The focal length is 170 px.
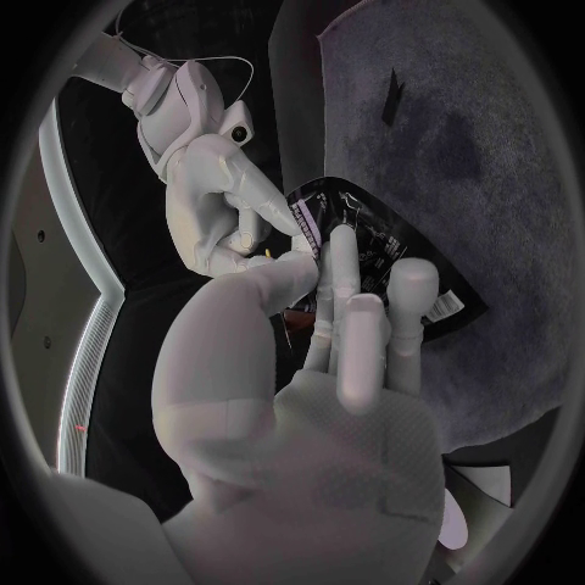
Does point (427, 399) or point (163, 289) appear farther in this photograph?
point (163, 289)

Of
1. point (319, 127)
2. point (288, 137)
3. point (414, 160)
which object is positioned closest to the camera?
point (414, 160)

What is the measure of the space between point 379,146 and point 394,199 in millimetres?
41

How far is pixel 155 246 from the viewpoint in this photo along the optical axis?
3.040 ft

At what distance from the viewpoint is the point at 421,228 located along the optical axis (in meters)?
0.10

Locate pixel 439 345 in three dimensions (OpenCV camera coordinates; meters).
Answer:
(0.116, 0.034, 0.099)

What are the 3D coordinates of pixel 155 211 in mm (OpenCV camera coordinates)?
(-923, -434, 821)

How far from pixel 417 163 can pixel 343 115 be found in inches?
4.34

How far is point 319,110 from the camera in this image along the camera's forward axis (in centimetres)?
18.4

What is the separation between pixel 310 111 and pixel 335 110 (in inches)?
3.65

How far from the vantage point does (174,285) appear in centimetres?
101.7

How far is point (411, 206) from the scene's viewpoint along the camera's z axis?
0.10m

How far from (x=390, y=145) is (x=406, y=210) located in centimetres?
4.5

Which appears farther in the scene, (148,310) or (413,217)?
(148,310)

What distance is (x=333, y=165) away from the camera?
0.20 m

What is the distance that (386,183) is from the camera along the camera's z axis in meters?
0.12

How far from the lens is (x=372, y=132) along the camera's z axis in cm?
11.4
